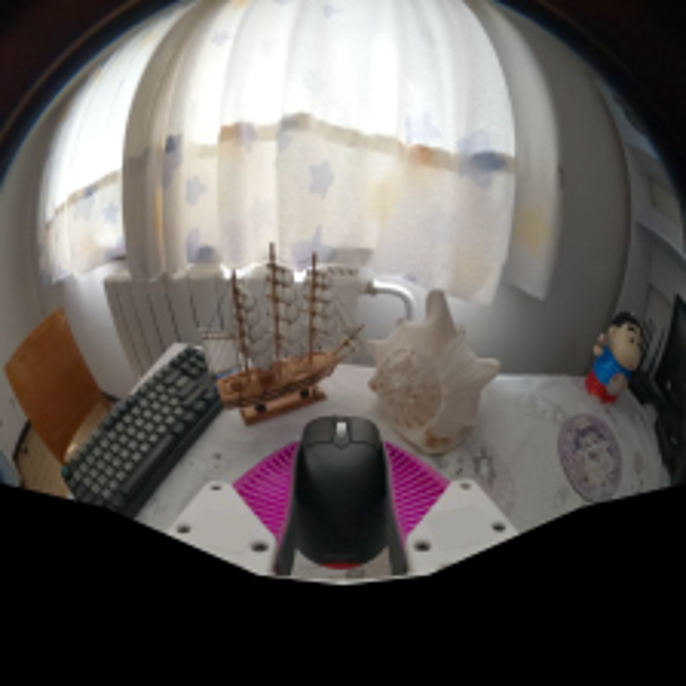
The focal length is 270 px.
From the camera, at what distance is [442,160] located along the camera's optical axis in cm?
40.8

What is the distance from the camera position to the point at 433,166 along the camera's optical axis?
1.368 feet

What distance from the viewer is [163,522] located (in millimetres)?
199

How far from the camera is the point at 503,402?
417mm

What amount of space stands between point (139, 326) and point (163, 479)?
0.653 meters

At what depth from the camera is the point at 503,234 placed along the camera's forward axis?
0.432 meters

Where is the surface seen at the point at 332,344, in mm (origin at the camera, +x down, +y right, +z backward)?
(4, -16, -390)

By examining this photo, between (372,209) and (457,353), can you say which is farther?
(372,209)

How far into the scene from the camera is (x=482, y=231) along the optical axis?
440 millimetres

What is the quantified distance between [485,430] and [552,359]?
610mm

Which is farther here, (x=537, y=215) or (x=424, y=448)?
(x=537, y=215)

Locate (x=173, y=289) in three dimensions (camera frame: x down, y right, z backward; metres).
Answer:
(-0.140, -0.453, -0.599)

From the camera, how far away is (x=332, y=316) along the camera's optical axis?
0.336 meters

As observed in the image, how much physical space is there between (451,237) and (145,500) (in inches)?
26.71

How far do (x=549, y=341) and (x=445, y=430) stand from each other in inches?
25.56

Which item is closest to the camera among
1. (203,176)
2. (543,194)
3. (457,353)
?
(457,353)

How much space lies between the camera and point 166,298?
0.615 metres

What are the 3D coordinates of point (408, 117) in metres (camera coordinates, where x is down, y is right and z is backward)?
(-0.434, 0.127, -0.366)

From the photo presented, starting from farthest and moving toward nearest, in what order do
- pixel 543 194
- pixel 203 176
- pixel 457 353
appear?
pixel 203 176
pixel 543 194
pixel 457 353

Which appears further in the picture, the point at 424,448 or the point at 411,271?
the point at 411,271

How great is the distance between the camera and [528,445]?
0.330 metres

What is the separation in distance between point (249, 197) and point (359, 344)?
400 mm

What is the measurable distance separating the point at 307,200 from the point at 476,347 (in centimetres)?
60.8
